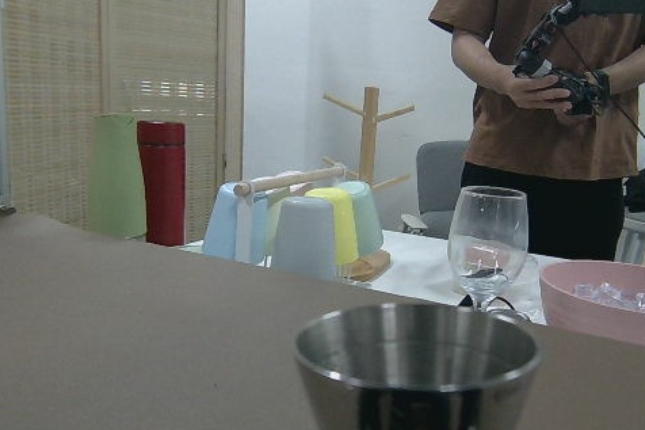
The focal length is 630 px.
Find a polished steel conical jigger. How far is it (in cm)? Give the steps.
Pixel: (441, 415)
Edges: (320, 429), (512, 429)
Size in the image = 512 - 320 = 192 px
Real size: about 3.4 cm
Distance from the camera = focal length * real size / size in the image = 630 * 3.4 / 192 = 11.2 cm
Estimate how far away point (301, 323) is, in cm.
49.2
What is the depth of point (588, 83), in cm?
120.5
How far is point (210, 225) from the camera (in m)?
0.74
